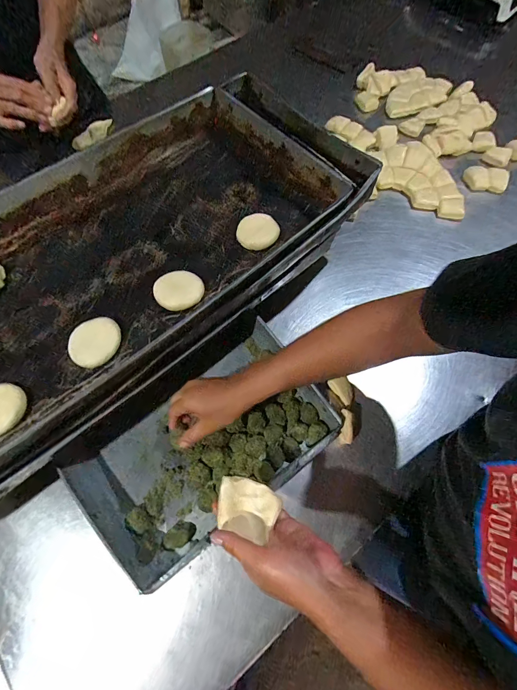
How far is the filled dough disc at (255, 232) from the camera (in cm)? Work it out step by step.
Opposite edges: (235, 232), (280, 232)
True size ≈ 7.4 cm
Size in pixels = 280 − 235 = 45 px
Focal length ≈ 320 px
Distance from the camera = focal length × true size ÷ size in pixels = 320 × 7.4 ÷ 45 = 52.6 cm
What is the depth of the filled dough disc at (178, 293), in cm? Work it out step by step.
Opposite edges: (152, 290), (205, 290)
True size ≈ 8.0 cm
Size in pixels = 205 − 152 = 53 px
Distance from the camera = focal length × true size ÷ size in pixels = 320 × 8.0 ÷ 53 = 48.3 cm
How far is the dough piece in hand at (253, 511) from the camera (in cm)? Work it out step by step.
Opposite edges: (219, 488), (280, 513)
True size ≈ 7.7 cm
Size in pixels = √((280 − 219)² + (513 − 488)²) = 66 px
Distance from the camera = focal length × true size ÷ size in pixels = 320 × 7.7 ÷ 66 = 37.3 cm
